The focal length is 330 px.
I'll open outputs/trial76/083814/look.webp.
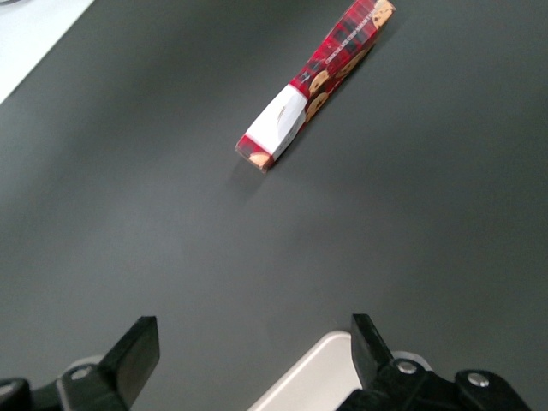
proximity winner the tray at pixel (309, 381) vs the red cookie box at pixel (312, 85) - The red cookie box
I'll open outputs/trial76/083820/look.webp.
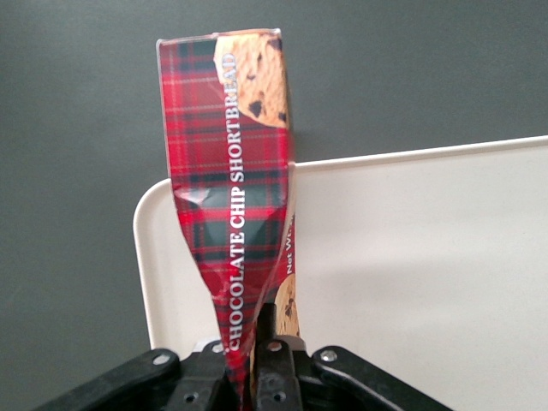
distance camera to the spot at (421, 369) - 0.250 meters
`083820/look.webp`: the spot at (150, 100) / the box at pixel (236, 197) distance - 0.168 meters
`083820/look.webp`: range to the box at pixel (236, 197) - 0.106 meters
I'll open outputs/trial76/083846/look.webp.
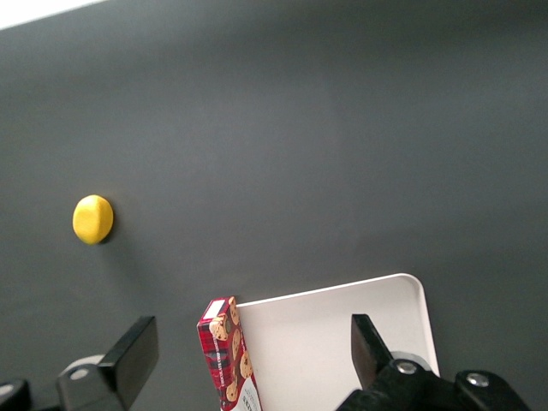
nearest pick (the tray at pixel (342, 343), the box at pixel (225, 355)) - The box
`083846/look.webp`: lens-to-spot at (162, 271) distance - 0.587 meters
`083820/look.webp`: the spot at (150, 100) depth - 0.235 meters
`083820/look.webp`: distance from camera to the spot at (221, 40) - 0.104 meters
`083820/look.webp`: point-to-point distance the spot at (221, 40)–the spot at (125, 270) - 0.195 meters
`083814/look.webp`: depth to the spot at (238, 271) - 0.489 meters
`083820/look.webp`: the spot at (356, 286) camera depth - 0.246 meters
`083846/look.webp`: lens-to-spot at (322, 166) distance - 0.535 meters
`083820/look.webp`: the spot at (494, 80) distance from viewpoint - 0.227 meters
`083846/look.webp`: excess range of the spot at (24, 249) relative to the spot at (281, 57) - 0.081 meters
